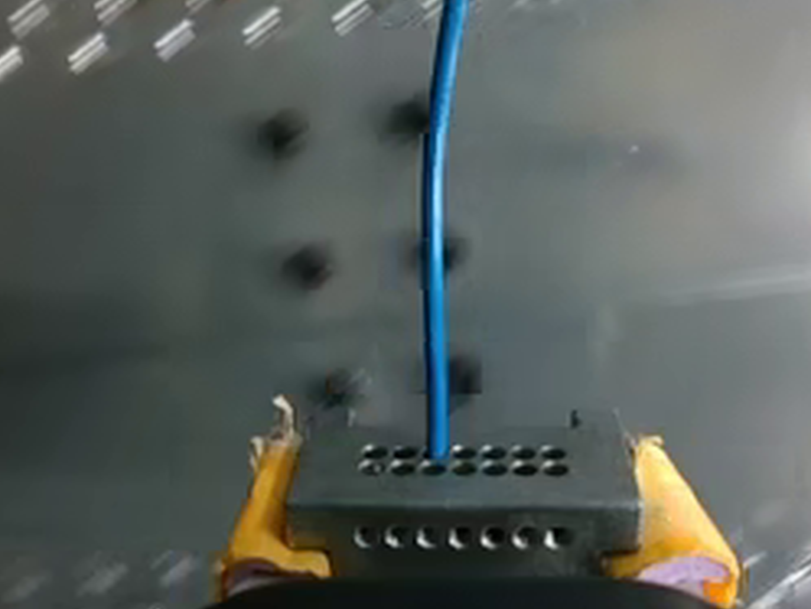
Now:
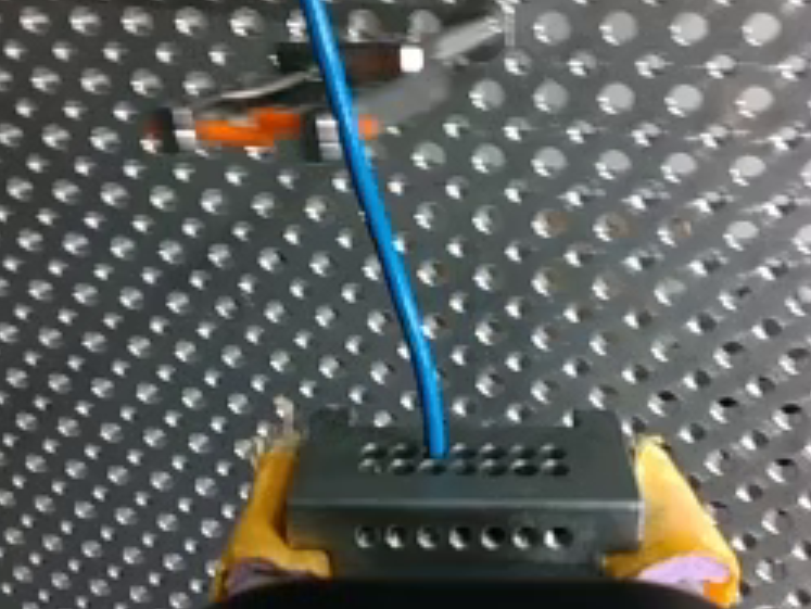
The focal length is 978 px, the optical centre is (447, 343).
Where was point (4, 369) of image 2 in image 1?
out of view
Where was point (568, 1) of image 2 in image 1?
out of view
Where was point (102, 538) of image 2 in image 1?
out of view
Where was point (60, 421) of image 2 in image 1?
out of view
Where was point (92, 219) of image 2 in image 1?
out of view
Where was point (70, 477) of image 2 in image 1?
out of view
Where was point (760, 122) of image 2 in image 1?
out of view
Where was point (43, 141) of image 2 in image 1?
out of view
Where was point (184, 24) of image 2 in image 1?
out of view
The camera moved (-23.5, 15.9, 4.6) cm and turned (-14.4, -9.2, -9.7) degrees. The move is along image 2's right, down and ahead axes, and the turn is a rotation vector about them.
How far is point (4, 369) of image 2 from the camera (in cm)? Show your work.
In image 1: out of view, so can't triangulate
Depth by eye ≈ 40.6 cm
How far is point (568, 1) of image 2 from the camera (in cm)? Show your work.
In image 1: out of view, so can't triangulate
Depth by eye ≈ 29.0 cm
